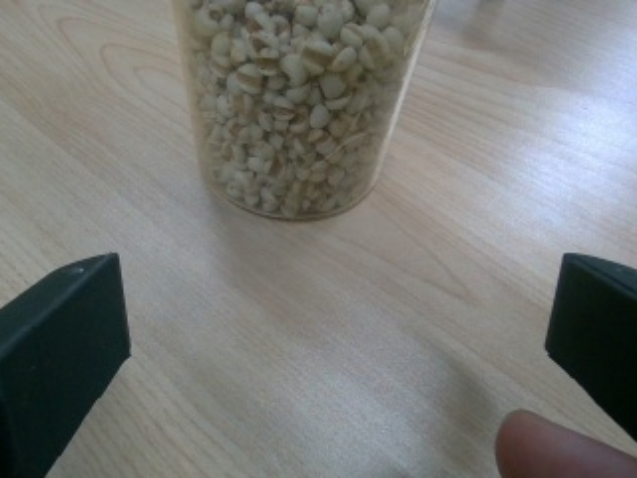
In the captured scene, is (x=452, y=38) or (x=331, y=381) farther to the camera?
(x=452, y=38)

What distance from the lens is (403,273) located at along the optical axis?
0.142 m

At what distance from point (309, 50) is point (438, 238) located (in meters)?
0.080

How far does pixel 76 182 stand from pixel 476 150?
0.154m

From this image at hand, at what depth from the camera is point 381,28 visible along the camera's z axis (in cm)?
10.2

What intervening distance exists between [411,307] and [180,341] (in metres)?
0.070

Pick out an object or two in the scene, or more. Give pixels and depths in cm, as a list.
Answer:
- jar [301,110]: 11.3 cm

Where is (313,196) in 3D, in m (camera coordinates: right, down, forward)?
(-0.002, -0.014, 0.140)

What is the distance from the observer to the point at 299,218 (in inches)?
5.82

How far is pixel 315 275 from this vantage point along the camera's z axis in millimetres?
138

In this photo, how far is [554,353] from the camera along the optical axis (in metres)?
0.094

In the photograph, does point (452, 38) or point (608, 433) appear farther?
point (452, 38)

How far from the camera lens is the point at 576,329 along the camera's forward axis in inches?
3.47

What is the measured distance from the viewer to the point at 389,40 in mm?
105

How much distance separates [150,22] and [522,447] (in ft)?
0.743

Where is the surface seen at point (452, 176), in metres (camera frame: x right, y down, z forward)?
(0.052, -0.024, 0.170)

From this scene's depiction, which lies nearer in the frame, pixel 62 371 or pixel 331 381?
pixel 62 371

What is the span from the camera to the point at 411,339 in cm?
12.9
